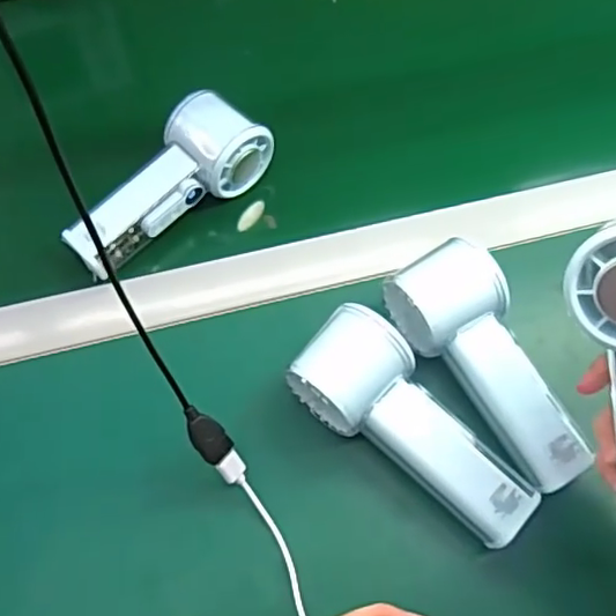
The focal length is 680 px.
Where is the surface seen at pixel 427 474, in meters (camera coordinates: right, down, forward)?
(0.067, 0.094, 0.390)

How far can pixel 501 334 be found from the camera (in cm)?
41.4

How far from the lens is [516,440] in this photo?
397 mm

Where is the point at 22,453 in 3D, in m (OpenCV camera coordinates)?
(-0.175, 0.089, 0.412)

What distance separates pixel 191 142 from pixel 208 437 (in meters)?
0.205

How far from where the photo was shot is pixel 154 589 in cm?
38.2

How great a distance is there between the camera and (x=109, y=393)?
0.418 m

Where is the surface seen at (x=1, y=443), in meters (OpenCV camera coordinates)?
(-0.188, 0.083, 0.412)

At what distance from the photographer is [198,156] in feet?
1.499

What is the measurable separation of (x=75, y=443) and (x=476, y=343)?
0.251 metres

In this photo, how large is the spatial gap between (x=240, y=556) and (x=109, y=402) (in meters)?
0.121

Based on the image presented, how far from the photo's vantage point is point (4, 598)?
38.8cm

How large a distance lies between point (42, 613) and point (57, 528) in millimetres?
45

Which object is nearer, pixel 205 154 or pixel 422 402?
pixel 422 402

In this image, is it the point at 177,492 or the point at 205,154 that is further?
the point at 205,154

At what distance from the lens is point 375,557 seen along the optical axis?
0.387m

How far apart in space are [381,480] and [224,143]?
0.783 ft

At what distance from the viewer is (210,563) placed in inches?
15.14

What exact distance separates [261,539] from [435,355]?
14.9cm

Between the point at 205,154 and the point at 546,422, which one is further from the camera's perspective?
the point at 205,154

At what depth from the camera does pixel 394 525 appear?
0.396 meters
